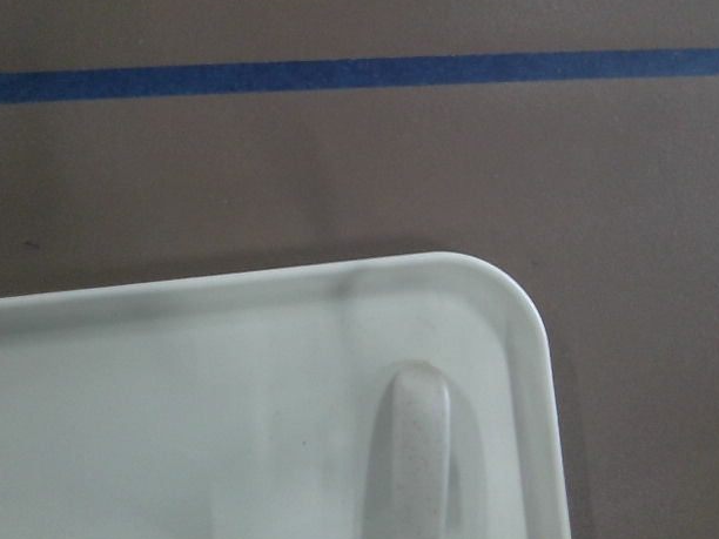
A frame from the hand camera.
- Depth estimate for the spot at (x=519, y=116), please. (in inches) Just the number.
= 7.3
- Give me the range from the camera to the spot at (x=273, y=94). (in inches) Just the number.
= 7.1
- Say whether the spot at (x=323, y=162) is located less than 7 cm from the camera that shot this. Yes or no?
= No
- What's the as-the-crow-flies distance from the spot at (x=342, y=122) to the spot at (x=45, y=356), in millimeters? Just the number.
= 118
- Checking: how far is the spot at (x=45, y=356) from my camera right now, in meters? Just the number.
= 0.166
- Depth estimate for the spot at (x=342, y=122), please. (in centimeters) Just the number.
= 18.1
